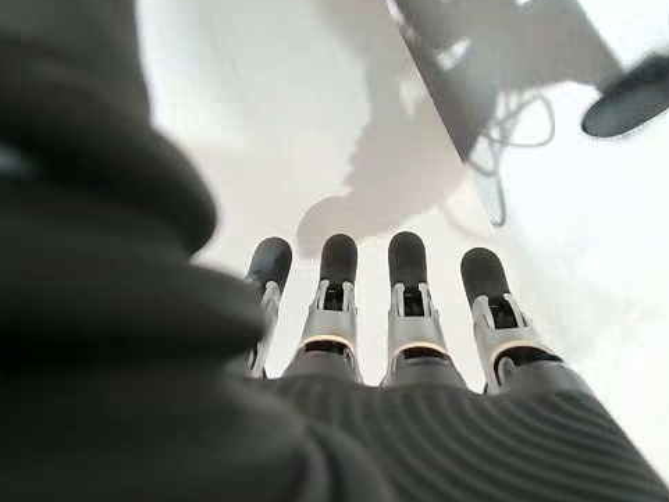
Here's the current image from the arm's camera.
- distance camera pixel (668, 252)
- 48.4 centimeters
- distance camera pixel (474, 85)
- 52.5 centimeters
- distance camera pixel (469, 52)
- 51.6 centimeters
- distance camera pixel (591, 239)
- 51.6 centimeters
